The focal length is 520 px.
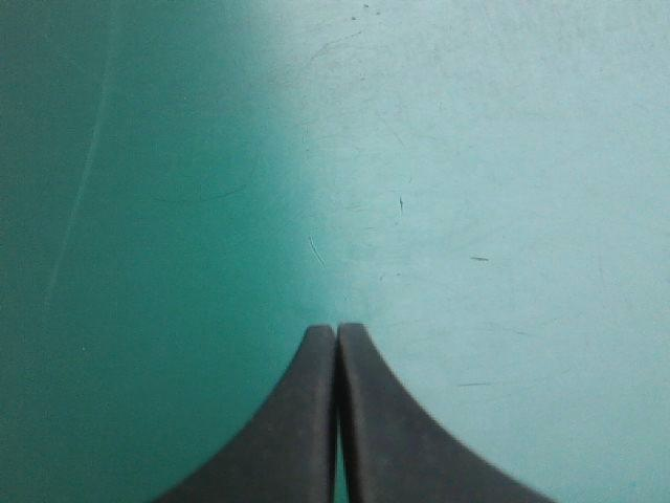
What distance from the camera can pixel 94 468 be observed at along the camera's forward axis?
0.820 feet

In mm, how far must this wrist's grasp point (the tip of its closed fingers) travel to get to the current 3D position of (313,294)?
159

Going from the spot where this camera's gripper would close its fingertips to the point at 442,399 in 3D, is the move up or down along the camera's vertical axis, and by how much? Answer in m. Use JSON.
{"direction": "down", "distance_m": 0.055}

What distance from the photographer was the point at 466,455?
68 millimetres

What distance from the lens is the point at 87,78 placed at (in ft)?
1.115

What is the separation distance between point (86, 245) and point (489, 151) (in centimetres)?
23.9

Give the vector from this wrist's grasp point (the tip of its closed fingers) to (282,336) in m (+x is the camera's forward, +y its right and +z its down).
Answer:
(0.150, -0.027, 0.027)

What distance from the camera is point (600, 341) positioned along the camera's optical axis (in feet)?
0.879

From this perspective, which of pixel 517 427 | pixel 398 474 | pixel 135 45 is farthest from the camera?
pixel 135 45

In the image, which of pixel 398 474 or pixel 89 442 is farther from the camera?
pixel 89 442

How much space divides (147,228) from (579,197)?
9.73 inches

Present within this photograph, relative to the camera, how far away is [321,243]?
11.41 inches

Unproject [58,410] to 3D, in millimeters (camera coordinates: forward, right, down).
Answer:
(261, -136, 92)

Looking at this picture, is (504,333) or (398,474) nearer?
(398,474)

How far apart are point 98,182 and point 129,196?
2.1 cm

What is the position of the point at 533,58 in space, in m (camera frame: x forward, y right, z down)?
(0.334, 0.129, -0.107)

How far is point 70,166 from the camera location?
12.37 inches

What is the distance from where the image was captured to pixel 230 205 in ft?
0.985

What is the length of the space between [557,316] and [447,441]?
0.742ft

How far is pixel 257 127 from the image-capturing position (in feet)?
1.053

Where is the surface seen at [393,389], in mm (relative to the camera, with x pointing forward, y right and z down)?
(87, 10, 28)

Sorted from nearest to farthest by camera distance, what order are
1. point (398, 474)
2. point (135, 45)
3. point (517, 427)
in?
point (398, 474) → point (517, 427) → point (135, 45)

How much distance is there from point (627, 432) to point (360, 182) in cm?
18.5

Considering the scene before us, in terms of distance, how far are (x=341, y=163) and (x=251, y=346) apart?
11.7 centimetres

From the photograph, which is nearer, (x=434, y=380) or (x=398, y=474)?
(x=398, y=474)

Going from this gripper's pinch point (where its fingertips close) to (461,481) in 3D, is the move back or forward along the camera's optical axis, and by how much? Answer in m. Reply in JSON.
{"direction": "back", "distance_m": 0.059}

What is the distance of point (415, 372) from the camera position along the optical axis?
0.263m
